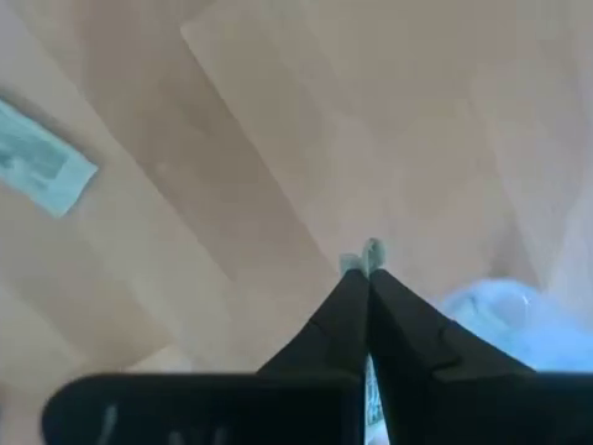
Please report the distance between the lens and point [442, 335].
~6.5 cm.

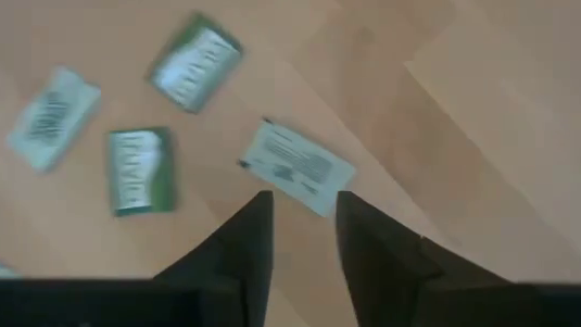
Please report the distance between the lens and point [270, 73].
~21.0 cm.

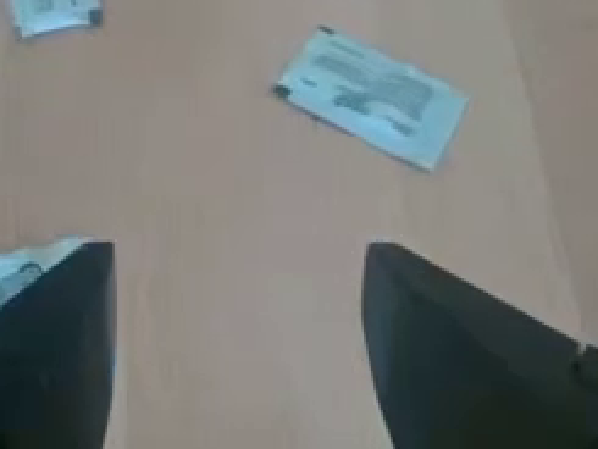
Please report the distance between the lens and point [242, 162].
~27.7 cm.

